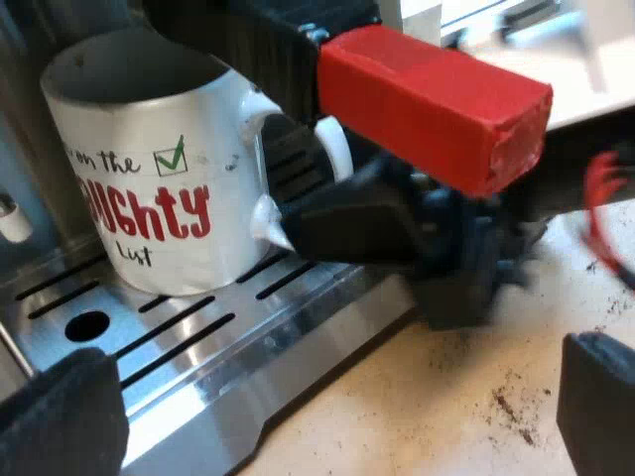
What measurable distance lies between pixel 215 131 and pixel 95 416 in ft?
0.466

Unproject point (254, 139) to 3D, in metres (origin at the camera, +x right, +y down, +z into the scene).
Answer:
(-0.030, -0.047, 0.250)

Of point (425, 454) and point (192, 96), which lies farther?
point (425, 454)

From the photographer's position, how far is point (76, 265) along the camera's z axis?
0.292m

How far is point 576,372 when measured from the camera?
10.9 cm

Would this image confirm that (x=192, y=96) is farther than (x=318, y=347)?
No

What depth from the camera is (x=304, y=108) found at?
138mm

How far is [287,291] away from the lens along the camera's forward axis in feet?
0.892

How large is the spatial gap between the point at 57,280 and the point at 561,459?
0.242 meters

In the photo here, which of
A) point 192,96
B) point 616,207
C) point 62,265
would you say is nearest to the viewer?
point 192,96

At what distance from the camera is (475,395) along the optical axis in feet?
0.939

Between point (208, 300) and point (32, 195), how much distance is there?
9.6cm

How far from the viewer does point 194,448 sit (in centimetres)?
23.4

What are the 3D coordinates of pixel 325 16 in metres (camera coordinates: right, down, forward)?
(0.000, -0.052, 0.134)

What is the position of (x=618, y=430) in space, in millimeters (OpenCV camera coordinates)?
(46, 28, 96)

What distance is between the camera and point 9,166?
266 millimetres

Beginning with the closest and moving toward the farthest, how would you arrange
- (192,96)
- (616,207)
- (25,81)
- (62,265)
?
(192,96) → (25,81) → (62,265) → (616,207)

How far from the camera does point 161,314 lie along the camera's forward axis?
265 millimetres

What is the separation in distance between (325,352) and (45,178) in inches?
5.97

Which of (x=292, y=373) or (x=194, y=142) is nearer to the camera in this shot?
(x=194, y=142)

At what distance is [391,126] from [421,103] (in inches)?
0.41

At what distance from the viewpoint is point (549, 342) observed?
0.309 meters

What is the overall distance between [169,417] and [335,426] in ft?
0.273
